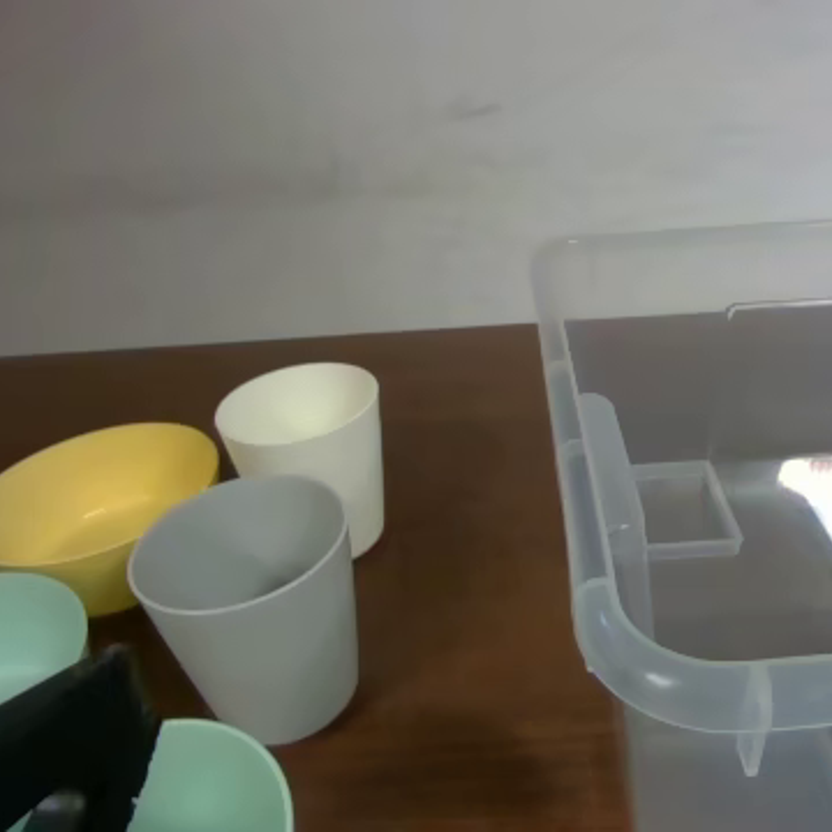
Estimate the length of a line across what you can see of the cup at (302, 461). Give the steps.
Real span ≈ 6.3 cm
Edges: (236, 465), (380, 457)
Apparent span = √((380 − 236)² + (465 − 457)²) = 144 px
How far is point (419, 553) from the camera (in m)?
0.383
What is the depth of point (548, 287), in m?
0.337
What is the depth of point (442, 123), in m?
0.555
